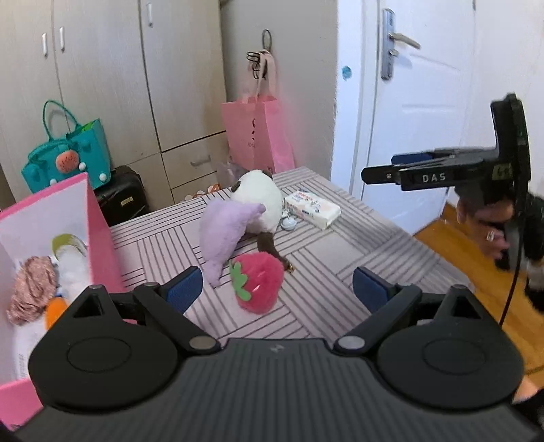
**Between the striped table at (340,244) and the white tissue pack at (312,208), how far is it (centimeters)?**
6.7

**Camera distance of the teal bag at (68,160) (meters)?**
0.575

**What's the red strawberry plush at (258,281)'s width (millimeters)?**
51

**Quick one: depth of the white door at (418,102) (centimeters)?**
74.3

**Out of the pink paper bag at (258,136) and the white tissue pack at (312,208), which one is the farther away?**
pink paper bag

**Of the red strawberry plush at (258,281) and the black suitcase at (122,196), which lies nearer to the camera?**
red strawberry plush

